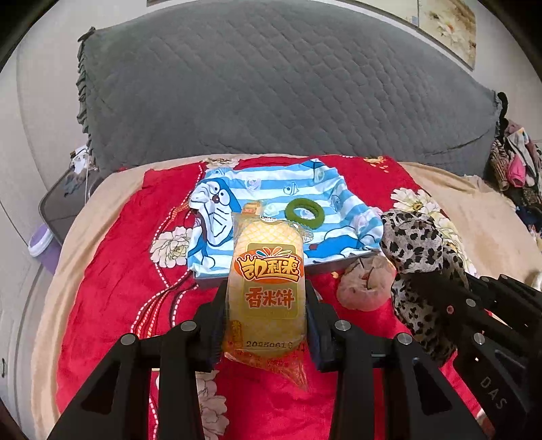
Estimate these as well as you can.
Depth-wise, of the spot at (310, 119) and the spot at (354, 279), the nearer is the spot at (354, 279).
Depth-wise, of the spot at (217, 114) and the spot at (126, 330), the nearer is the spot at (126, 330).
Depth-wise, of the spot at (393, 161) and the spot at (321, 186), the nearer is the spot at (321, 186).
Seen from the camera, the spot at (366, 68) lies at a depth of 49 cm.
